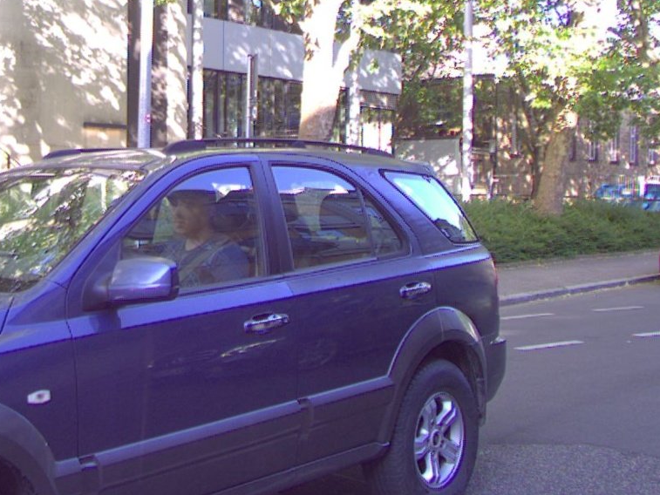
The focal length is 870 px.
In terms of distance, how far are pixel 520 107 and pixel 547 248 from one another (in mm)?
26675

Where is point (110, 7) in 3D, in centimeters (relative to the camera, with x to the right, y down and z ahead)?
(-515, -549, 1977)

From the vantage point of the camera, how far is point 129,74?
2047 cm

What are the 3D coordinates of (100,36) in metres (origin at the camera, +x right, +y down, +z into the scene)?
(-5.33, -4.77, 19.56)

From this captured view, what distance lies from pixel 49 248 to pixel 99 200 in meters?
0.26

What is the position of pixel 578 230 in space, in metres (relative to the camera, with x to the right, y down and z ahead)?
(5.25, -0.41, 20.95)

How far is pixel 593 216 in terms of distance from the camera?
22.0 meters

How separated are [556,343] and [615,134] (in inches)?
2280

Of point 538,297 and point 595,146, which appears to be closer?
point 538,297

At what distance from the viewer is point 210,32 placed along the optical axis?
29.2 meters

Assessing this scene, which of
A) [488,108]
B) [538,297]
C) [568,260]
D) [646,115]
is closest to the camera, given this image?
[538,297]

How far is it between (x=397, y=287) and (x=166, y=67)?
18324 mm

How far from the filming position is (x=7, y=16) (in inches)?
696

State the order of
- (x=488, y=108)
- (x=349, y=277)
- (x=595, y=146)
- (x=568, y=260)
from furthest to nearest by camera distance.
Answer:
(x=595, y=146) → (x=488, y=108) → (x=568, y=260) → (x=349, y=277)

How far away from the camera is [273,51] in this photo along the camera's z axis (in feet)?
105

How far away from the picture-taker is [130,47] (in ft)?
66.9

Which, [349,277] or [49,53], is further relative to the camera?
[49,53]

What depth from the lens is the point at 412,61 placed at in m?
46.1

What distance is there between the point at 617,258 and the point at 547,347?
11863mm

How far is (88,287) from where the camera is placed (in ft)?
14.6

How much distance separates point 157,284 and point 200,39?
67.9 ft

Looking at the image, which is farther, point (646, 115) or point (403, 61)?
point (646, 115)

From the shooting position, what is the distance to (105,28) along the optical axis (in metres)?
19.7
